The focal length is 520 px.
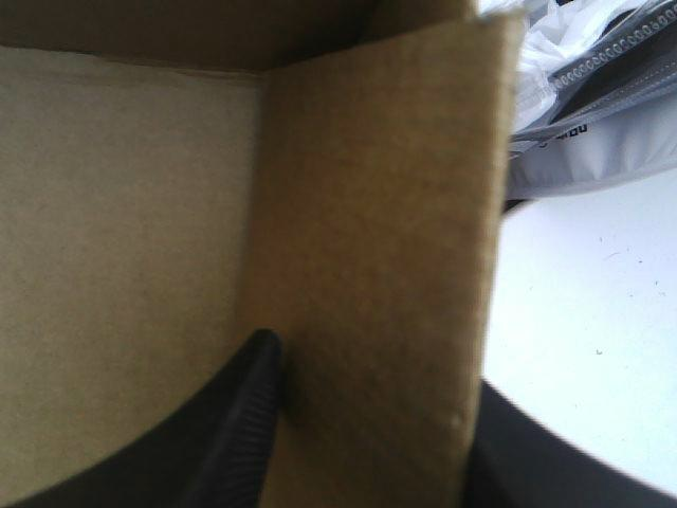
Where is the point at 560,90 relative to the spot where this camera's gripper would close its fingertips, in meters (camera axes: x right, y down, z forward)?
(0.096, -0.093, 0.108)

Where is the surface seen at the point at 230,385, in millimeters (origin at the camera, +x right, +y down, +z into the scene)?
(-19, 28, 92)

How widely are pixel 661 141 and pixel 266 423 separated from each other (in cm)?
22.0

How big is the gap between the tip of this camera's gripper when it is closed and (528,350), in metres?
0.226

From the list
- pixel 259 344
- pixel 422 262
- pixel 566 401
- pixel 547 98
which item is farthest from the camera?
pixel 566 401

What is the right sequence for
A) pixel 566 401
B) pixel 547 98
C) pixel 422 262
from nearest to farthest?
pixel 422 262 < pixel 547 98 < pixel 566 401

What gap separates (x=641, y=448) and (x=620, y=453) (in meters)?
0.016

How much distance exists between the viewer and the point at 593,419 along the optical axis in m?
0.322

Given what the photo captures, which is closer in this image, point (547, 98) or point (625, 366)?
point (547, 98)

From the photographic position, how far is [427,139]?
0.087m

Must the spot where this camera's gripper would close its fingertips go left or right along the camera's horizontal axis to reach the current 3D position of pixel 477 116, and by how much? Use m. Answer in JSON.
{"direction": "right", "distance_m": 0.019}

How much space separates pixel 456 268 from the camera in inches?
3.15

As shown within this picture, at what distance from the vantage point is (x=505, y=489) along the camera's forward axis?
0.207 feet

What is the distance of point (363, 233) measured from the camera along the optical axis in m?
0.102

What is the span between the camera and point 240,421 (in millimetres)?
84

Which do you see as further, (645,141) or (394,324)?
(645,141)

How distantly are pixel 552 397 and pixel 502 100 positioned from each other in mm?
290

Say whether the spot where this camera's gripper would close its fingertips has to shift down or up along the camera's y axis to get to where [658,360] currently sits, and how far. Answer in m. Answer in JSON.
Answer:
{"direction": "down", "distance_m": 0.051}

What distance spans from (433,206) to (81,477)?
0.203ft

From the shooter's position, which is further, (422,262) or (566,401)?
(566,401)

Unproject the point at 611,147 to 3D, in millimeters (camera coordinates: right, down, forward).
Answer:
(128, -38, 246)

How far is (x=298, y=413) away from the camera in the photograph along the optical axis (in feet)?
0.397

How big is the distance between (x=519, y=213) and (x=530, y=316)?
0.206ft

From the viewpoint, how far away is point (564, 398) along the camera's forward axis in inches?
12.53

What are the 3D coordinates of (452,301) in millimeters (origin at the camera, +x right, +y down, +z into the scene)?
(18, 11, 80)

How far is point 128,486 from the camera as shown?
0.063m

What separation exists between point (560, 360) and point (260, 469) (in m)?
0.266
